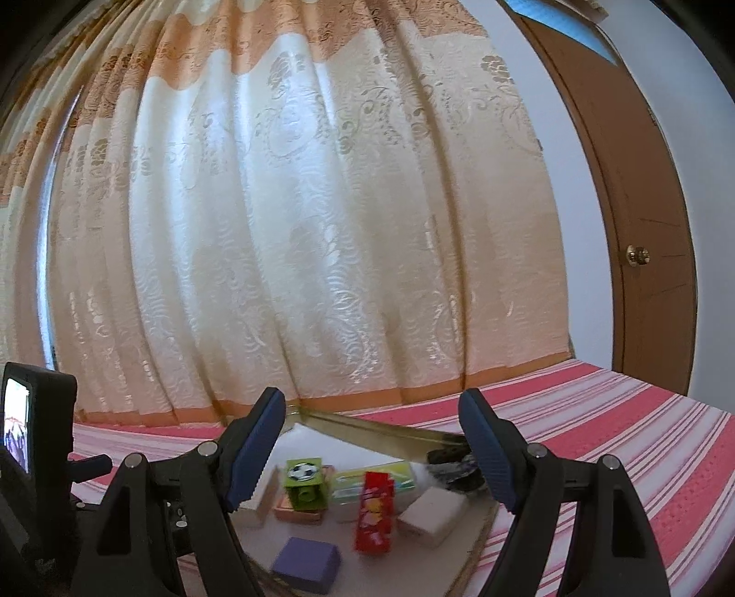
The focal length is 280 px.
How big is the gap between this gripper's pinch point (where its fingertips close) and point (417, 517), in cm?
12.3

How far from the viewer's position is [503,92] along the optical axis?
35.0 cm

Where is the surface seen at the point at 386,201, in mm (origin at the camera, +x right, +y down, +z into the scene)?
(23, -174, 404)

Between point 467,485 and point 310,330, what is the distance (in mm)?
305

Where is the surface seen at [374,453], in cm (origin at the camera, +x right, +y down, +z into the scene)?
(0.4, 15.7, 29.6)

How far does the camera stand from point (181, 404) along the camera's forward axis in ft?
1.27

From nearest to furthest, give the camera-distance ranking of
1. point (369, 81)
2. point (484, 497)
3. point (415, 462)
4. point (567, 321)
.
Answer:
point (484, 497) → point (415, 462) → point (369, 81) → point (567, 321)

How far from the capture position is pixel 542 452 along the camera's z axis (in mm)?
66

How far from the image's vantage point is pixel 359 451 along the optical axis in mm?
304

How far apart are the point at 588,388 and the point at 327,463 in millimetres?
400

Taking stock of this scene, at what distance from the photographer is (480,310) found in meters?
0.42

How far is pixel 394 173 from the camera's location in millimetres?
389

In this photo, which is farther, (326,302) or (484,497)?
(326,302)

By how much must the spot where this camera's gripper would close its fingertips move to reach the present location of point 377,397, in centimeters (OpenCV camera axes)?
(1.0, 9.1, 30.5)

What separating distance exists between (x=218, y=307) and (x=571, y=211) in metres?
0.76

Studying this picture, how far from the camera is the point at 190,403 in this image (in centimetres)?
39.0

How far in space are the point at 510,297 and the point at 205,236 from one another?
1.656ft

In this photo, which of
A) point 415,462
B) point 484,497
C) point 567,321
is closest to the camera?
point 484,497

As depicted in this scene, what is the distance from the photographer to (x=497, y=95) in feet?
1.16

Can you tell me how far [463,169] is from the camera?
371mm

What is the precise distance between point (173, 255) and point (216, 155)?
0.19 metres

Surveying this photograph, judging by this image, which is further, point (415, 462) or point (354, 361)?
point (354, 361)

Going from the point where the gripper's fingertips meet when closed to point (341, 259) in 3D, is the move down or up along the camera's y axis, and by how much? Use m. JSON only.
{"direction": "up", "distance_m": 0.116}

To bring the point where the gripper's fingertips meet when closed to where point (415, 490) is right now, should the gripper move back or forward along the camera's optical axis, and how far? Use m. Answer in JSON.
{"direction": "forward", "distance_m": 0.070}

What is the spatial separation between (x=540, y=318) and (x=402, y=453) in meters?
0.35

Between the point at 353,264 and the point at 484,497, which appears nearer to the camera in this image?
the point at 484,497

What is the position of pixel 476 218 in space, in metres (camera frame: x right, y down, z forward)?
(0.160, -0.148, 0.390)
